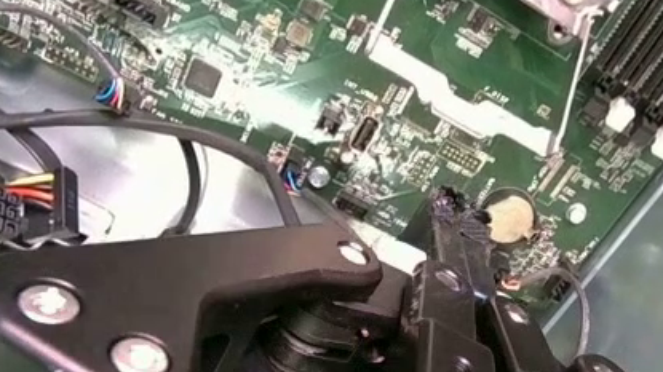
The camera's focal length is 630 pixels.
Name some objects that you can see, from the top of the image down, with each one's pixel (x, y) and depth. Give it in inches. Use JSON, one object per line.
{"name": "black cable", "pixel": [189, 213], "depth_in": 9.8}
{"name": "black cable connector", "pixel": [59, 224], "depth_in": 7.9}
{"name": "black cable", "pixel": [535, 278], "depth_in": 10.1}

